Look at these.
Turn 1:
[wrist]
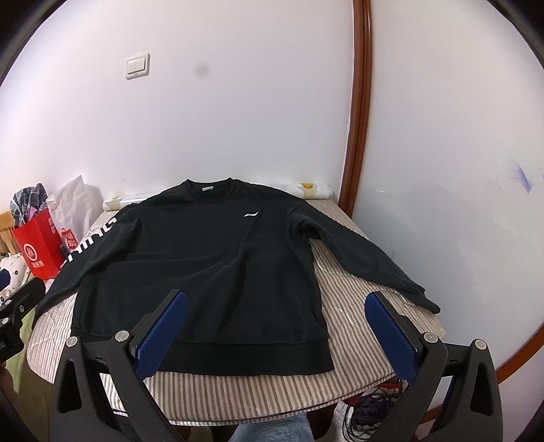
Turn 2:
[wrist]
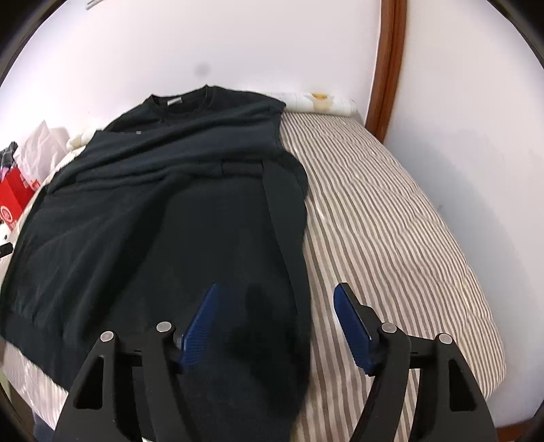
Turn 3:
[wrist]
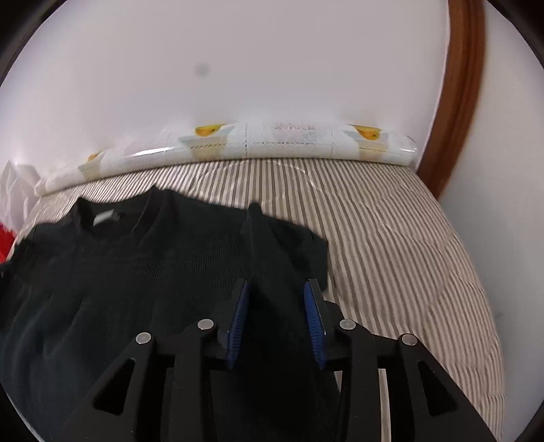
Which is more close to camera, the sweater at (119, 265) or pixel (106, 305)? pixel (106, 305)
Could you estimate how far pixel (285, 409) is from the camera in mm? 83
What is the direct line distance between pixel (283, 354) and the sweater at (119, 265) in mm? 163
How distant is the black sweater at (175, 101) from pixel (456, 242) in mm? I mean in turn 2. 637
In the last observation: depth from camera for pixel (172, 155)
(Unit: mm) 270
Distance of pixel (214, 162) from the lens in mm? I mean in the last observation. 285
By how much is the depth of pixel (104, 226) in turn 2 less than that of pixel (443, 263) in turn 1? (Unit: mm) 260
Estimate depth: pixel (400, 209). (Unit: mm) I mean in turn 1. 598
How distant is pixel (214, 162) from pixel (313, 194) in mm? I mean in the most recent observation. 151
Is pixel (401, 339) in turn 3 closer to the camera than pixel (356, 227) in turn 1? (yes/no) yes
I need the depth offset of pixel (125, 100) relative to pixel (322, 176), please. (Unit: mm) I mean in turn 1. -373
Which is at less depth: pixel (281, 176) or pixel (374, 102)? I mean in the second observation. pixel (281, 176)
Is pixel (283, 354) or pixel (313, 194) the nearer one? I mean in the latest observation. pixel (283, 354)
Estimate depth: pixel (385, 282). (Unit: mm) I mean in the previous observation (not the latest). 178
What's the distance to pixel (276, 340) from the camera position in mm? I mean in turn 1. 295
